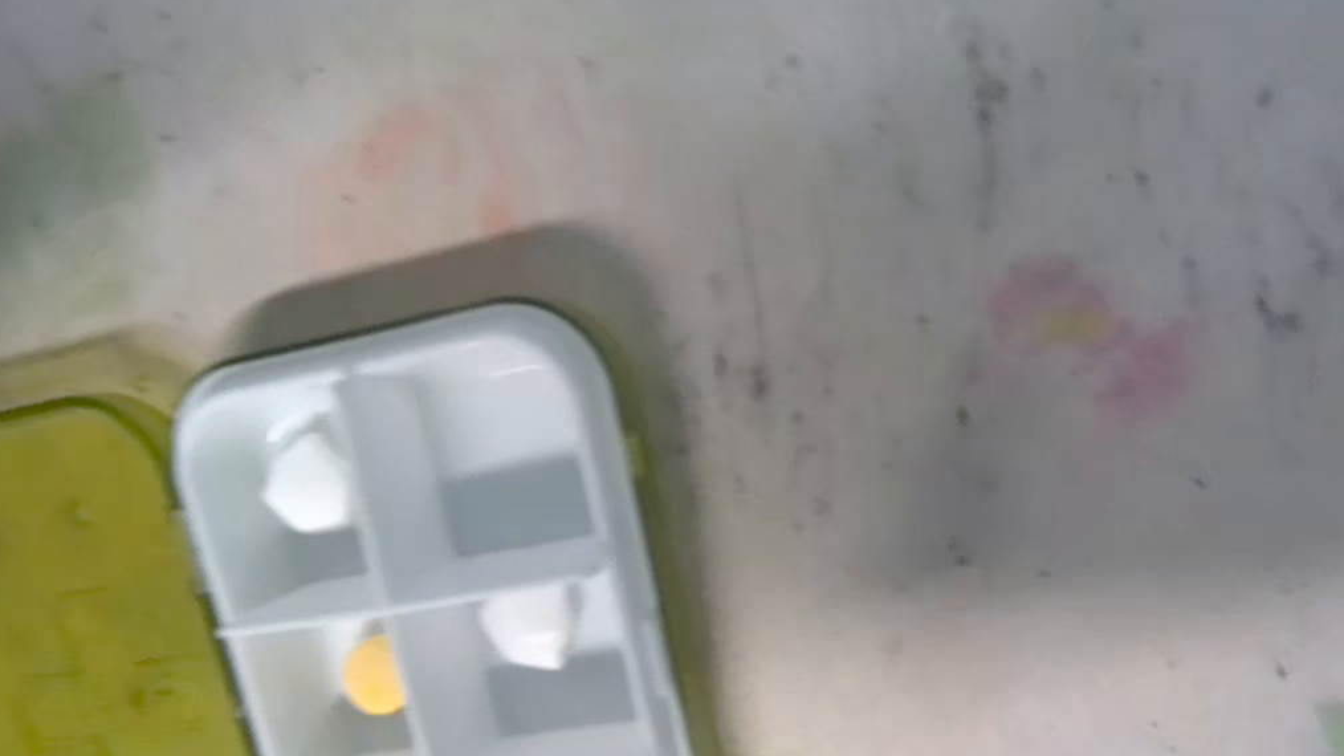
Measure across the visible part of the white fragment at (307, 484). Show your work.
True size: about 1.6 cm
Endpoints: (307, 430), (307, 532)
Size in pixels = 532 - 430 = 102 px
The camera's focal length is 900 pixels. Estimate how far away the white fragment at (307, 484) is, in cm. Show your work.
Distance from the camera = focal length * true size / size in pixels = 900 * 1.6 / 102 = 14.1 cm
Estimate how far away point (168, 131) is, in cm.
13.7
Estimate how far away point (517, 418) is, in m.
0.13
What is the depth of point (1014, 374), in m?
0.12
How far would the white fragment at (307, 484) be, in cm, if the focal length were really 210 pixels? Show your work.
Distance from the camera = focal length * true size / size in pixels = 210 * 1.6 / 102 = 3.3 cm
